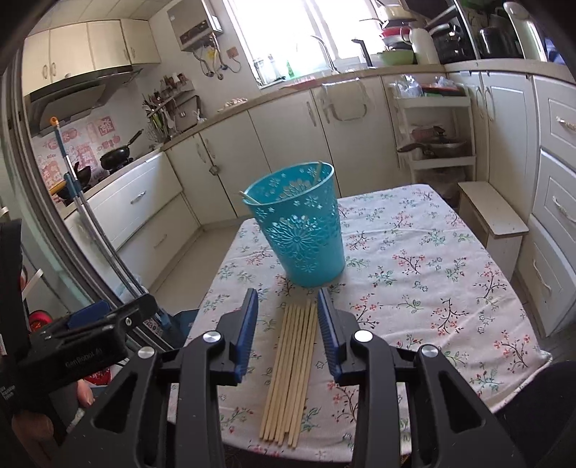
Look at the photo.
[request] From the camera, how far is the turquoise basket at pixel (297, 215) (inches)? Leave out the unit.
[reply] 10.0
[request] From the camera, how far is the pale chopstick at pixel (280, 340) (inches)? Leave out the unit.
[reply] 10.7
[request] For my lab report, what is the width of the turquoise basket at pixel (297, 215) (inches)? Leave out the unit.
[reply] 4.1
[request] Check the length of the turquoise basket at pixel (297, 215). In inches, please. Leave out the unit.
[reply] 7.5
